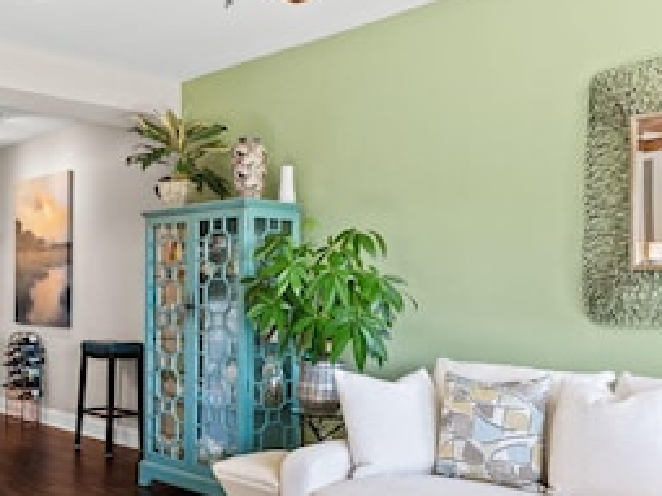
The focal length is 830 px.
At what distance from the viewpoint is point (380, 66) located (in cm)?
448

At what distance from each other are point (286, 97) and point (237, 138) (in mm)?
484

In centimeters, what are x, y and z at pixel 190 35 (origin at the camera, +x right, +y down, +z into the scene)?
(-80, -119, 463)

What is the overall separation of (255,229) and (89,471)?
80.2 inches

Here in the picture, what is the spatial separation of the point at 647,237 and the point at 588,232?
0.24 m

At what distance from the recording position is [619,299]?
3.58 m

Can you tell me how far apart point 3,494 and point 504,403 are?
2.93 meters

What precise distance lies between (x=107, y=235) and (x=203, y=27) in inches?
97.8

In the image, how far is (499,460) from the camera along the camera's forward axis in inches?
125

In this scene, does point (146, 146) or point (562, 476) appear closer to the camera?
point (562, 476)

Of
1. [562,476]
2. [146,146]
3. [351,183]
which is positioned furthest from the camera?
[146,146]

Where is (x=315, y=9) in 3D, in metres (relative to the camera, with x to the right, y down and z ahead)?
(-0.10, -1.21, 4.33)

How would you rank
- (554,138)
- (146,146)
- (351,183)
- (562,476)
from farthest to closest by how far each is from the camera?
1. (146,146)
2. (351,183)
3. (554,138)
4. (562,476)

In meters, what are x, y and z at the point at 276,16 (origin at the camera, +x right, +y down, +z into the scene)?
(-0.31, -1.21, 4.43)

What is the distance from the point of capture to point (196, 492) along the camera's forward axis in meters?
4.70

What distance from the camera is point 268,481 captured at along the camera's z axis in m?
3.34

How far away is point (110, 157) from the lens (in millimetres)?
6491

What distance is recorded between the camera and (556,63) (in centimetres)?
383

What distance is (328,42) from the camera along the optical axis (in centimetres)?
473

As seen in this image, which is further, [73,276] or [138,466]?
[73,276]

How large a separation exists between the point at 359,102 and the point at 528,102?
98 cm

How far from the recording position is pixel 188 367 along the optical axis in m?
4.77

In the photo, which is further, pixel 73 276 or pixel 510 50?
pixel 73 276
